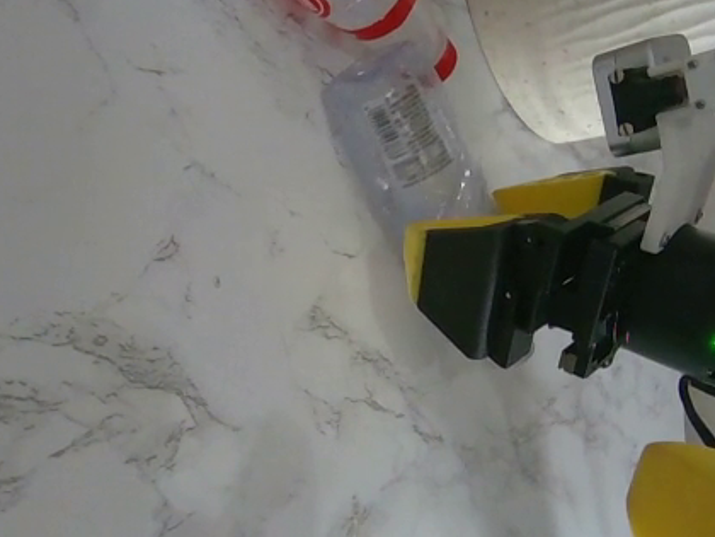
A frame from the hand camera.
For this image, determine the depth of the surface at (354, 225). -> around 34.1 centimetres
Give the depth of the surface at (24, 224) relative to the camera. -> around 20.8 centimetres
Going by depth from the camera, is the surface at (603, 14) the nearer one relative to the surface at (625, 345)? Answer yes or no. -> no
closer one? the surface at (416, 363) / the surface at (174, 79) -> the surface at (174, 79)
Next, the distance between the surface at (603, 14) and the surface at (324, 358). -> around 27.4 centimetres
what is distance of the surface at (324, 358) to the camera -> around 31.2 centimetres
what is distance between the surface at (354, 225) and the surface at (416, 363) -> around 8.5 centimetres
